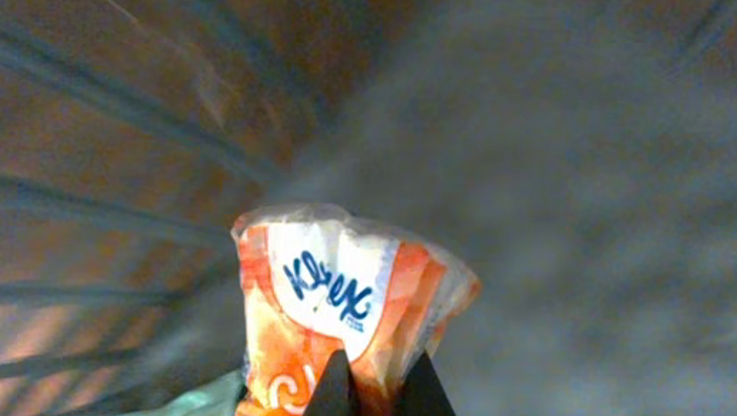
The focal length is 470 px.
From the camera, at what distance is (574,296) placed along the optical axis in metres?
0.182

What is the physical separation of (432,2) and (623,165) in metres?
0.107

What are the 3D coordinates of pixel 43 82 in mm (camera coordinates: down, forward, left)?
(-31, 117, 80)

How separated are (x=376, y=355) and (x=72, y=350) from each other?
16.5 centimetres

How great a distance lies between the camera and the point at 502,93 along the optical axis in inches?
7.84

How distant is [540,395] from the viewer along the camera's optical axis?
7.13 inches

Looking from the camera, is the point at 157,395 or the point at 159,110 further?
the point at 157,395

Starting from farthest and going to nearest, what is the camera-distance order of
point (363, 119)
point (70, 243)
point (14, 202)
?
point (363, 119), point (70, 243), point (14, 202)

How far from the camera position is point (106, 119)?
5.28 inches

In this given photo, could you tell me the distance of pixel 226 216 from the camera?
203mm

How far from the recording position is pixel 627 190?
18.0cm

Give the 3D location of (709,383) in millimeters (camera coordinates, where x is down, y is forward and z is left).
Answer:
(65, 165, -126)

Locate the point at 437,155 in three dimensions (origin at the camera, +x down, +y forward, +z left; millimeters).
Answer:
(-23, 204, -31)

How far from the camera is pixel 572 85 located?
0.190 metres

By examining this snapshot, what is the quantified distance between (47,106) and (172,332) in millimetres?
135

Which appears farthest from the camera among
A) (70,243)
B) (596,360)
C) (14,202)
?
(596,360)

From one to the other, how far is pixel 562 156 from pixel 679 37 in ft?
0.205

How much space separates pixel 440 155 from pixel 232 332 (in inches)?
5.02

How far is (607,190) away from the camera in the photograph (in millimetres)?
182

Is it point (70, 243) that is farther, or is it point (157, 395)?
point (157, 395)

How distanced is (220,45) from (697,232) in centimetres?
18.3

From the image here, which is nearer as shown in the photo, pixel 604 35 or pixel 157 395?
pixel 604 35

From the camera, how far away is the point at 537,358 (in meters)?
0.183
